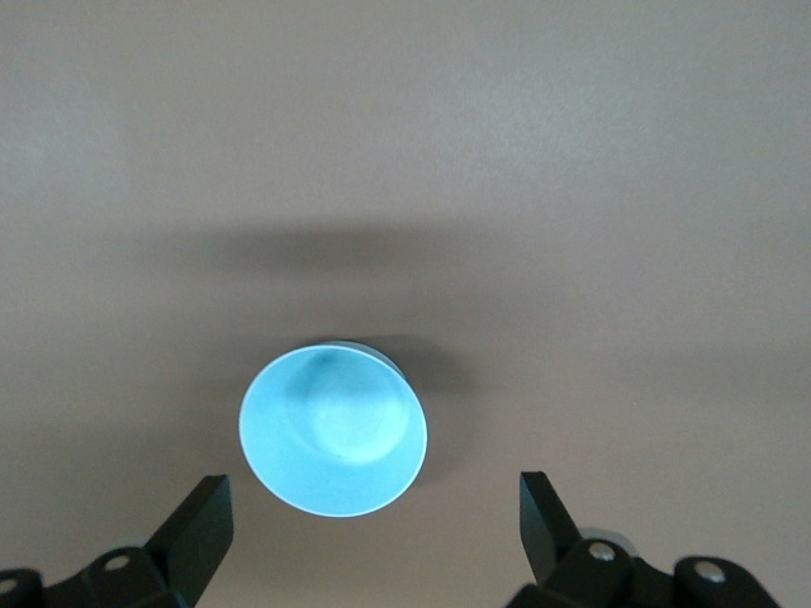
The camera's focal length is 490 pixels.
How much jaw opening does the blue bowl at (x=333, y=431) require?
~11.7 cm
